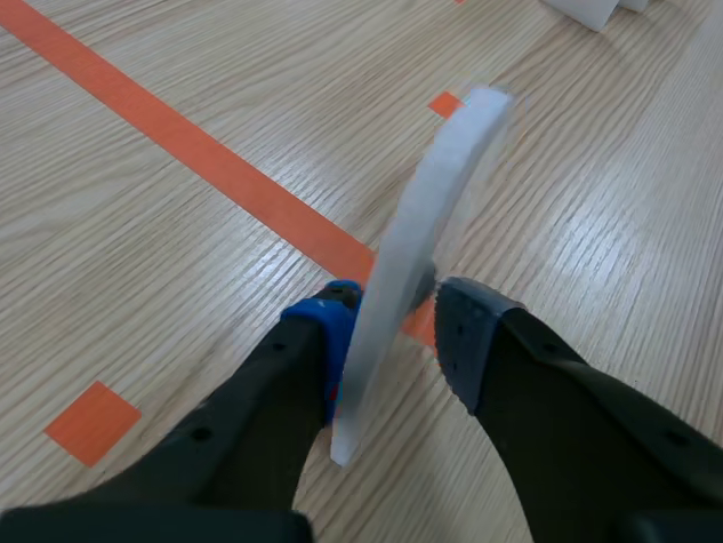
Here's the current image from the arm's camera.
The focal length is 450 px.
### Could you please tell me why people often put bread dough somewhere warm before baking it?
Warmth helps the yeast work faster, so the dough rises.

### Work out how far the point at pixel column 427, row 215 is from the camera's viewpoint. Use a full sentence.
The point at pixel column 427, row 215 appears at a camera distance of 92 mm.

### Find the depth of the spot at pixel column 569, row 437. Use a full sentence.
In this image, the depth of the spot at pixel column 569, row 437 is roughly 87 mm.

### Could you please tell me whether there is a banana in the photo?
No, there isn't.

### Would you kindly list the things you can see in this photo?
I can see dark gripper fingers with a blue part, a thin curved white object, a wood-grain surface, orange stripes and squares, and part of something white at the top edge.

### Kindly provide the distance between the point at pixel column 427, row 215 and the spot at pixel column 569, row 437. Use a full sentence.
Between the point at pixel column 427, row 215 and the spot at pixel column 569, row 437, the distance is 52 mm.

### Depth-wise, the spot at pixel column 262, row 345 or the spot at pixel column 695, row 32: which comes first? Use a full sentence.
In this photo, of the spot at pixel column 262, row 345 and the spot at pixel column 695, row 32, the one closer to the camera is the spot at pixel column 262, row 345.

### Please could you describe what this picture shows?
A dark two-fingered gripper holds a thin, slightly curved white object above a wood-grain surface marked with orange.

